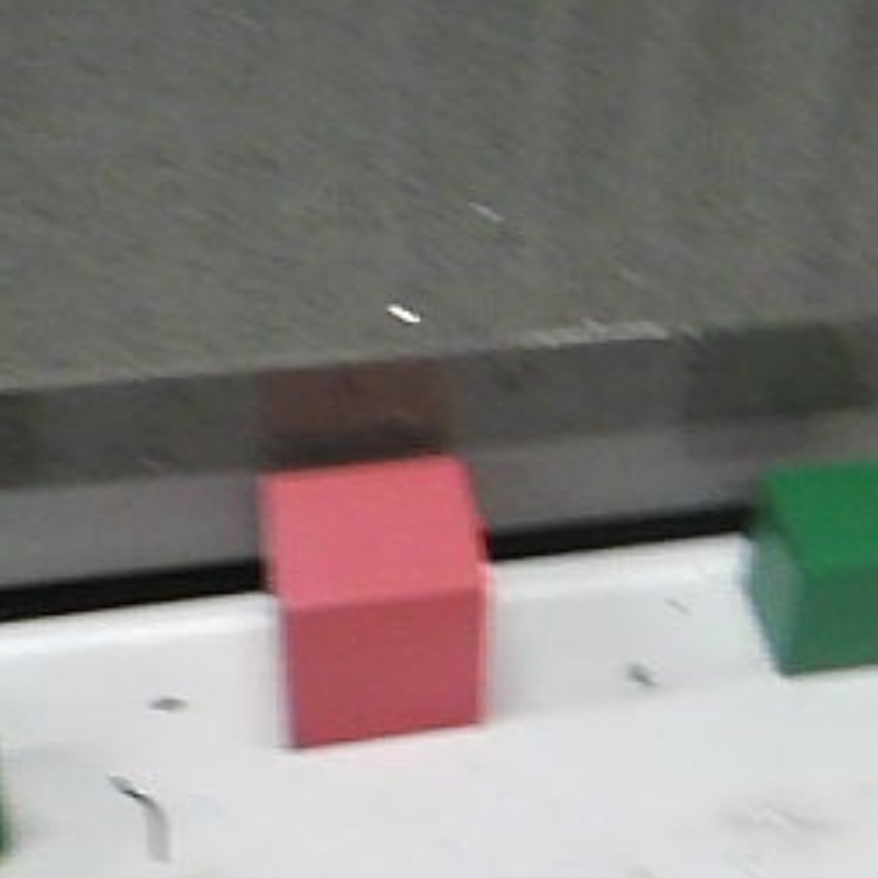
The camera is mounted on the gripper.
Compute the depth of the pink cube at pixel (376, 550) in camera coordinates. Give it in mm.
490mm

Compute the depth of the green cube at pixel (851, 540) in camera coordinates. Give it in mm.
514mm

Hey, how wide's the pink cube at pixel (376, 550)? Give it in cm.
5.8cm

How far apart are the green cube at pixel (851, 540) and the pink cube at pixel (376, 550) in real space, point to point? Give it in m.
0.143m

